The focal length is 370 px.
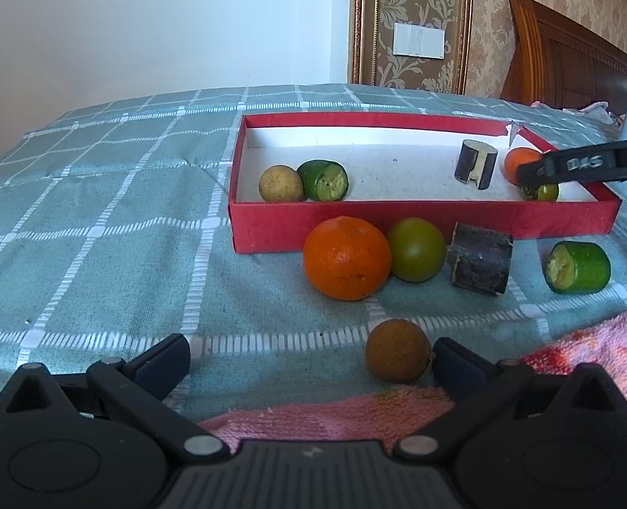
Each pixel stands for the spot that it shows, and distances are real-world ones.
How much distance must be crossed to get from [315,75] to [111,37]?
1.726 feet

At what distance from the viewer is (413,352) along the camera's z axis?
133mm

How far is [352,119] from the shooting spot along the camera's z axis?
352 mm

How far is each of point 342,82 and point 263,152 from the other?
2.051 feet

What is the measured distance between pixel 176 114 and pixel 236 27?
42.7 cm

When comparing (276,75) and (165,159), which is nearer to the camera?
(165,159)

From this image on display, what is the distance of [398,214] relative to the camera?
0.200 m

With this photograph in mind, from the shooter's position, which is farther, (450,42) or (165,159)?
(450,42)

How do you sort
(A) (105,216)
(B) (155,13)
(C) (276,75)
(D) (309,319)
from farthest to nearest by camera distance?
(C) (276,75)
(B) (155,13)
(A) (105,216)
(D) (309,319)

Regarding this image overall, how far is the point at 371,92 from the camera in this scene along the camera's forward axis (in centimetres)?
58.6

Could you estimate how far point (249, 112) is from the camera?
1.528 ft

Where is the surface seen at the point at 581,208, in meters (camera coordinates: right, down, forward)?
(0.199, -0.033, 0.218)

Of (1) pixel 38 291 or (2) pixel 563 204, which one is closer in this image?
(1) pixel 38 291

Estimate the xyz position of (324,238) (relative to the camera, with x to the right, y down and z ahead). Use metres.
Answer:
(0.005, -0.008, 0.170)

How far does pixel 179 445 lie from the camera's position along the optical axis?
60mm

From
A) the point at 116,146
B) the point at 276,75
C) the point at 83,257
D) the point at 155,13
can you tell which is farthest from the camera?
the point at 276,75

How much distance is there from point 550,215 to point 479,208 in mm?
68

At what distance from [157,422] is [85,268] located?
171mm

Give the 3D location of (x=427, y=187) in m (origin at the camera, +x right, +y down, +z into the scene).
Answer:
(0.093, -0.054, 0.288)

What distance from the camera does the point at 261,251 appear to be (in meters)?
0.212

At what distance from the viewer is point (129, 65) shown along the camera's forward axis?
68.9 cm

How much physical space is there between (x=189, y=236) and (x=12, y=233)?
0.166 metres

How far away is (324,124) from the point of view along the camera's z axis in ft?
1.149
